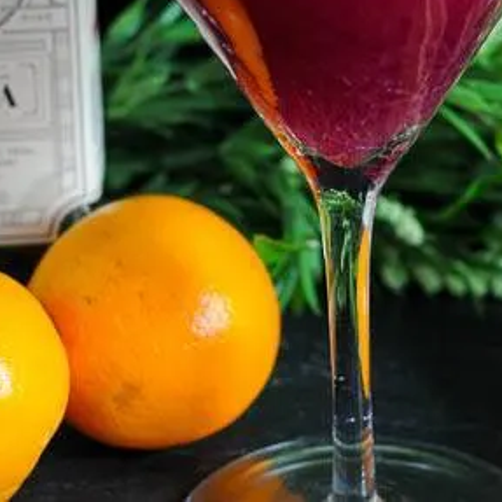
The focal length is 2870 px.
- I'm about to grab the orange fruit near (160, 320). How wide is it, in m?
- 0.067 metres
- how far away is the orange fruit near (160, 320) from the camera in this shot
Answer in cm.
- 76.1 centimetres
